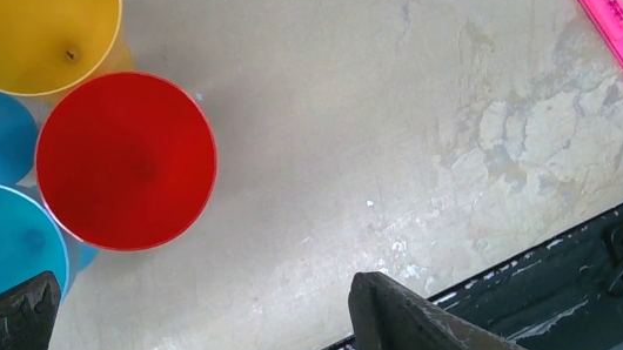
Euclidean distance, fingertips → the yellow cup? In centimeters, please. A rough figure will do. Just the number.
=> 22
